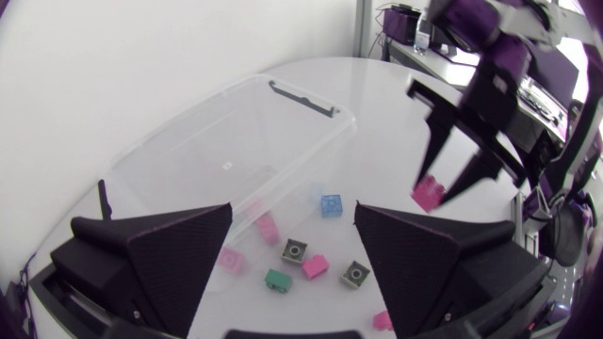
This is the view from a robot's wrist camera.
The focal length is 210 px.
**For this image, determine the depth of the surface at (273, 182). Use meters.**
about 0.170 meters

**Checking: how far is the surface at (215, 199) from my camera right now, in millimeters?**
about 362 millimeters

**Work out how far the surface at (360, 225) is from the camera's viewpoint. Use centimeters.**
about 9.7 centimeters

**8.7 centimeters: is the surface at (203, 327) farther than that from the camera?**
yep

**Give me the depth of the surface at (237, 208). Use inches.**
about 6.0 inches

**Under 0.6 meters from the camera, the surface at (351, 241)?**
yep

